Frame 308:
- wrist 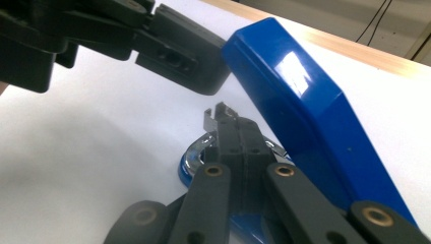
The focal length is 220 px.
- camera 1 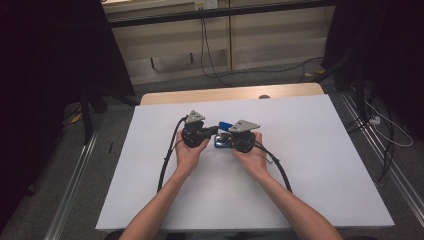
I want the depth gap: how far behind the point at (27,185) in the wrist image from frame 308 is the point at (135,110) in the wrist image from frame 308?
roughly 48 mm

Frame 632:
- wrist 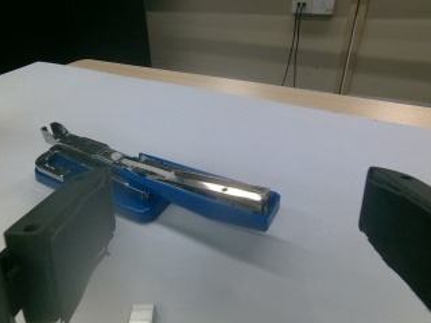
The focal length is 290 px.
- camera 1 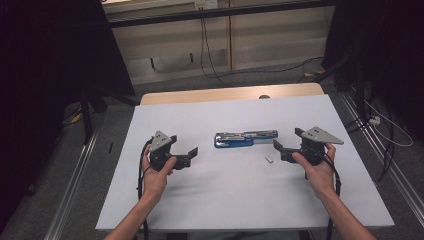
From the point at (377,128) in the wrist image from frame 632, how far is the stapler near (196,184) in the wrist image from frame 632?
roughly 212 mm

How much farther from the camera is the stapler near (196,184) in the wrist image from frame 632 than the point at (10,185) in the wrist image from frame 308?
54 mm

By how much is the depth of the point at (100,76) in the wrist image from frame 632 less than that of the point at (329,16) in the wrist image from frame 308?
692 mm

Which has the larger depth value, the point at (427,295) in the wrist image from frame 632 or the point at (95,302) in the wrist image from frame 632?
the point at (95,302) in the wrist image from frame 632

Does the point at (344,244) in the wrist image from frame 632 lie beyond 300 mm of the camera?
no

